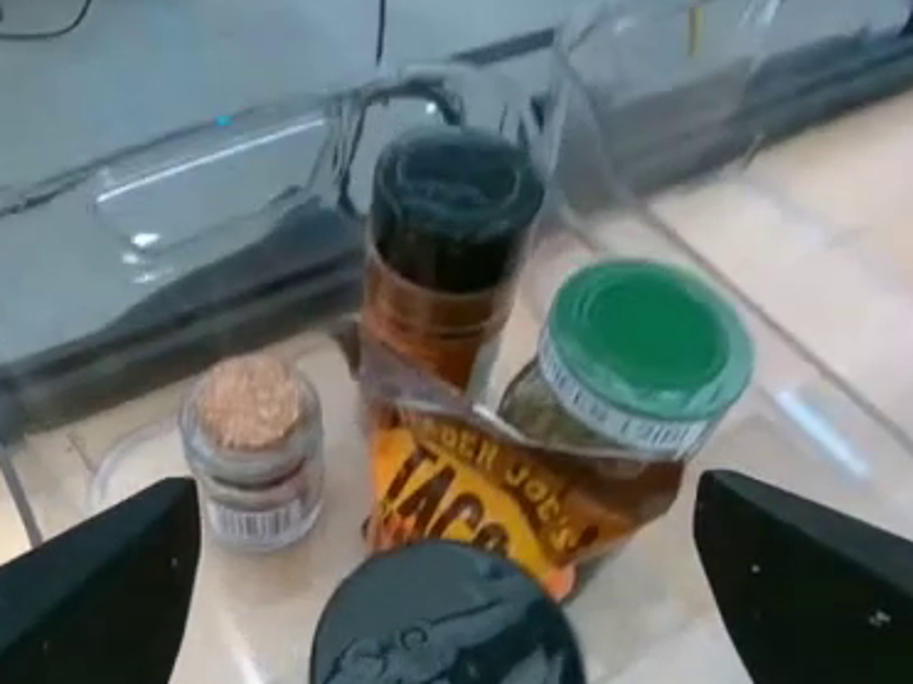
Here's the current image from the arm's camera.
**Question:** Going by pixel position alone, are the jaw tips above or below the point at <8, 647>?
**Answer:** above

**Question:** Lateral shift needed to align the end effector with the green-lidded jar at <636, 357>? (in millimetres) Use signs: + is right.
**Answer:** +46

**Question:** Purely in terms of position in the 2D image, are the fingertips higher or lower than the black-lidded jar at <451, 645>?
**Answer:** higher

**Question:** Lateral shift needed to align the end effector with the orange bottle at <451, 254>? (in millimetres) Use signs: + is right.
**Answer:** +10

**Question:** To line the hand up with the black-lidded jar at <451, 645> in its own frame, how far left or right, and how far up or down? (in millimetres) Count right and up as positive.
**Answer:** [+3, -31]

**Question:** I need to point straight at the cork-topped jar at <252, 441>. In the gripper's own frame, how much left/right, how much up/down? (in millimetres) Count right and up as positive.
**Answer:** [-41, -38]

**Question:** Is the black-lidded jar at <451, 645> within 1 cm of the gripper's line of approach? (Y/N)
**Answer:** N

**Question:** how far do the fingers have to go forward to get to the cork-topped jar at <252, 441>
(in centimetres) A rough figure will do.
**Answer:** 10

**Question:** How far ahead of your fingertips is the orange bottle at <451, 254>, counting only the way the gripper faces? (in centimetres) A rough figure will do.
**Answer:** 10

